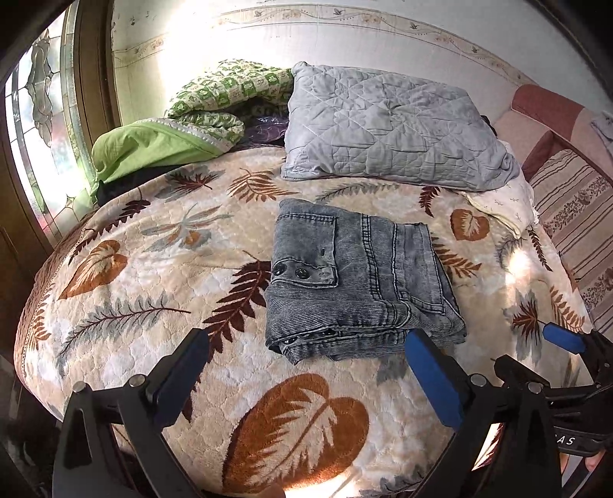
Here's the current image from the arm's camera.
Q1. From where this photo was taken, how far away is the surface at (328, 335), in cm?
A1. 19.3 cm

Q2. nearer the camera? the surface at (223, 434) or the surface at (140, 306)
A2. The surface at (223, 434)

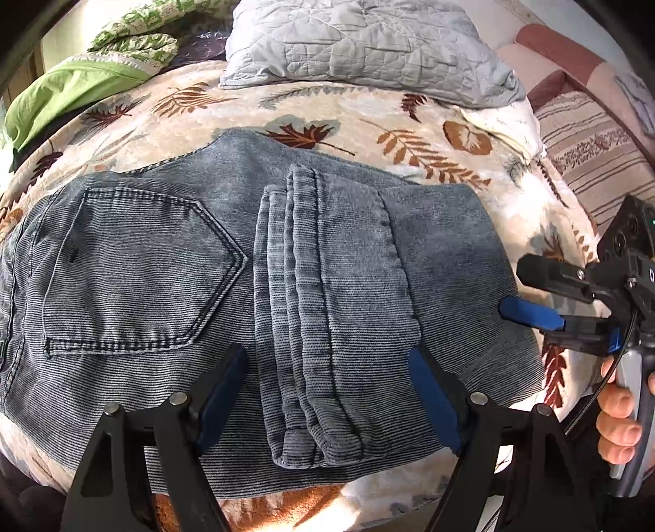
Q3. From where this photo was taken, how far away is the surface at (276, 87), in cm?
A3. 32.2 cm

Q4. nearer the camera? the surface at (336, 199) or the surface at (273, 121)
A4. The surface at (336, 199)

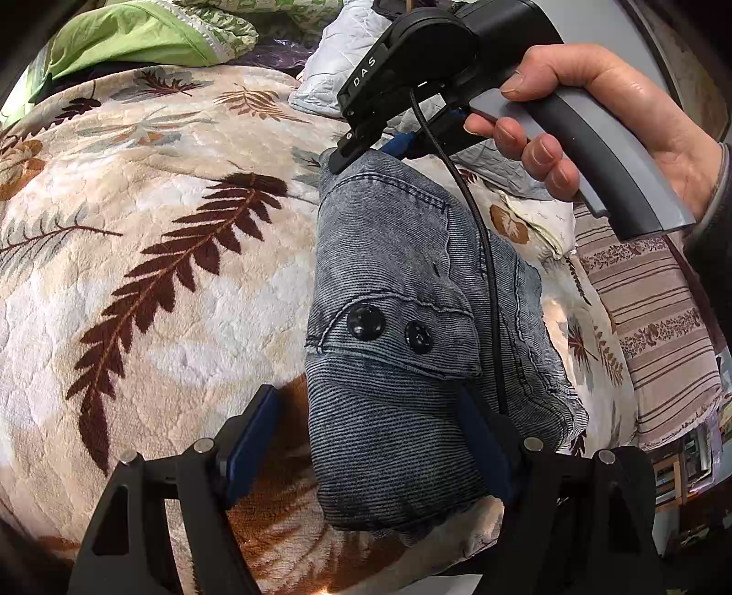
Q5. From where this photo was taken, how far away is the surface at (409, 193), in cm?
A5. 16.0 cm

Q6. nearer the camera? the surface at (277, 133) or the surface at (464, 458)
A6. The surface at (464, 458)

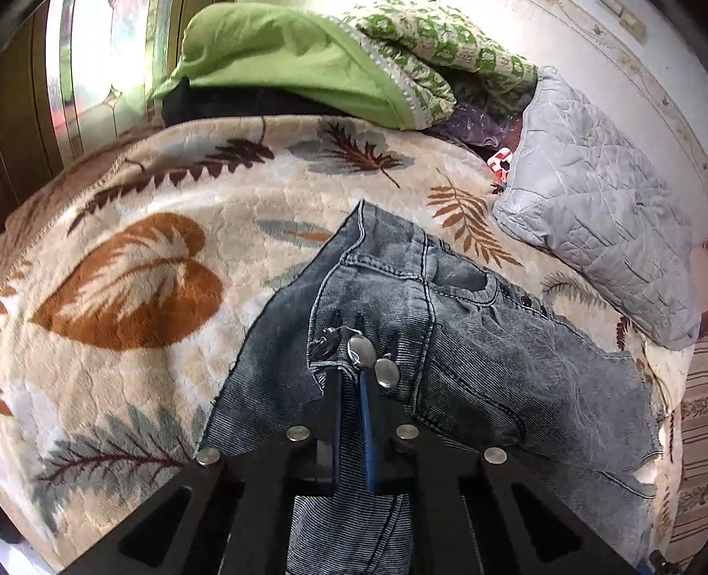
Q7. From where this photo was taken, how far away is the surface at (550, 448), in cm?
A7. 13.4 cm

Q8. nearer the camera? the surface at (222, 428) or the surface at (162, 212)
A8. The surface at (222, 428)

